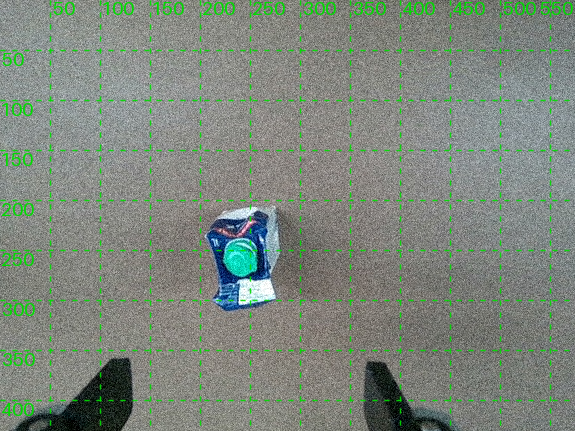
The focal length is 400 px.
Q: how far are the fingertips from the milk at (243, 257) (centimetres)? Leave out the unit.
19.1
